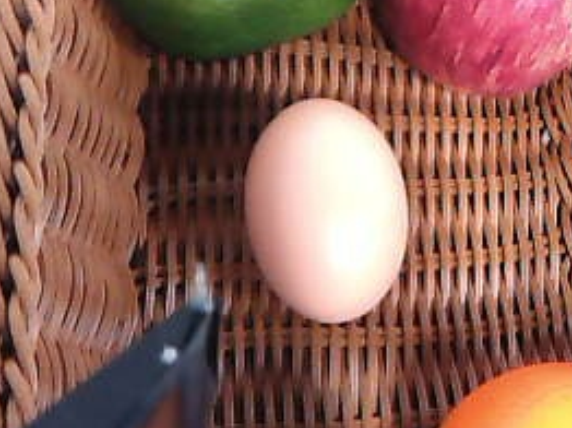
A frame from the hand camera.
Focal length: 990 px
Q: Of the egg and the basket, which has the smaller depth?
A: egg
Q: The egg: how wide in inches? Just the number.
A: 1.7
